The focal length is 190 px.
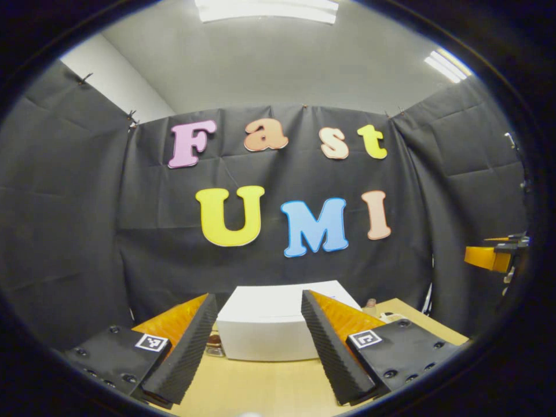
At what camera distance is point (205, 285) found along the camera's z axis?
77.7 centimetres

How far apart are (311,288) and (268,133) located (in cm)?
98.7

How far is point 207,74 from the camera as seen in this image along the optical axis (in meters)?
1.696

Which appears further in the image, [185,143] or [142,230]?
[185,143]

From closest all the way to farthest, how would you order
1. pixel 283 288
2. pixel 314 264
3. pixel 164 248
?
pixel 283 288
pixel 164 248
pixel 314 264

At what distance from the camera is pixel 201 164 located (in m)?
0.953

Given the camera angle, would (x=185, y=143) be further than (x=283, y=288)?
Yes

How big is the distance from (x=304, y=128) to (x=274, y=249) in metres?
0.869

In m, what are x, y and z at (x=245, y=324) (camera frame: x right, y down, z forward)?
(-0.083, 0.382, 0.434)

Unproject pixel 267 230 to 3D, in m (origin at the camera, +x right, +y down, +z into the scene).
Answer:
(-0.052, 0.126, 0.913)

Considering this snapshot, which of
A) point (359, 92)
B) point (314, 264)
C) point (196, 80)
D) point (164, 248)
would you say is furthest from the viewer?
point (359, 92)

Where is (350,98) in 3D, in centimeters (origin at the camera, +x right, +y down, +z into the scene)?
(115.1, -186.7, 217.0)

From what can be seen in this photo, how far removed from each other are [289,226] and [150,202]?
0.755 meters

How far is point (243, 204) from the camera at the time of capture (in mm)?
930

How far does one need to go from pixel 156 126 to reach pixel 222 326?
1.356m

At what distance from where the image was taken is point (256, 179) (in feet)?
3.202

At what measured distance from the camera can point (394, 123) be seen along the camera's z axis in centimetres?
116.4

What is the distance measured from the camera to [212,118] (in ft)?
3.482

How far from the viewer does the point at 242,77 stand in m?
1.835

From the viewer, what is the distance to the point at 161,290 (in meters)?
0.715

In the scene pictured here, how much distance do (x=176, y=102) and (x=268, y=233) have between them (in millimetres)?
2709

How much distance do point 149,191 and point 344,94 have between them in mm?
2790
